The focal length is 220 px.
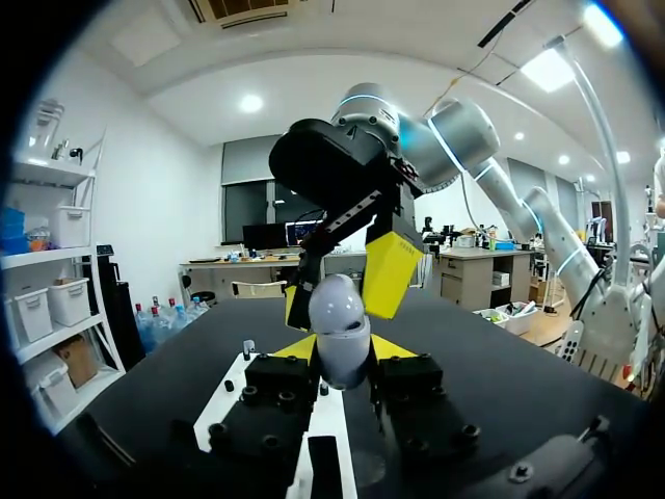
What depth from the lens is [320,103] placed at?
6.971ft

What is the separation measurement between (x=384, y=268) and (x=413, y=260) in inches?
0.65

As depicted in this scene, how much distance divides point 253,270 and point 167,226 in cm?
127.8

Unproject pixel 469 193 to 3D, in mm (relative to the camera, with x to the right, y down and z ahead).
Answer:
(1984, -942, 2934)

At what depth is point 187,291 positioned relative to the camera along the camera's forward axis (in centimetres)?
208.5

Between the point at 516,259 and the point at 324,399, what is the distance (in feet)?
7.24

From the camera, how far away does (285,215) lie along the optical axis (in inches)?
120.84

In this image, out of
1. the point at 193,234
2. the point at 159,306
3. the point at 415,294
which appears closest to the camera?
the point at 415,294

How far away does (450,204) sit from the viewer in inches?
115.17

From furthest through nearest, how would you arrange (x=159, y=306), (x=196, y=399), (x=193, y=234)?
1. (x=193, y=234)
2. (x=159, y=306)
3. (x=196, y=399)

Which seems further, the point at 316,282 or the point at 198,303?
the point at 198,303

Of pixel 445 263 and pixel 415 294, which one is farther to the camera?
pixel 445 263

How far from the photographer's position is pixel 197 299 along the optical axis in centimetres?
157.6

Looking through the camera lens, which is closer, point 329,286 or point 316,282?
point 329,286

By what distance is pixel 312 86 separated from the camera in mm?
1788

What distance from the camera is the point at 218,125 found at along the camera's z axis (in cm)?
218.3

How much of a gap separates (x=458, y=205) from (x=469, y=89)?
1.76m

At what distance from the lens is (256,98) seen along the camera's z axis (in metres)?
1.83

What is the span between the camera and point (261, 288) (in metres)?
1.40

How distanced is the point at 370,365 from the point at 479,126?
11.70 inches

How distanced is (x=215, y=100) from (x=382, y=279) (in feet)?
8.81

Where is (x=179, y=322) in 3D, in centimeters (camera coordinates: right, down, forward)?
(-123.1, 51.9, 125.1)

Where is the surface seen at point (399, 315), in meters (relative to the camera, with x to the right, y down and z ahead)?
(0.130, 0.141, 0.477)
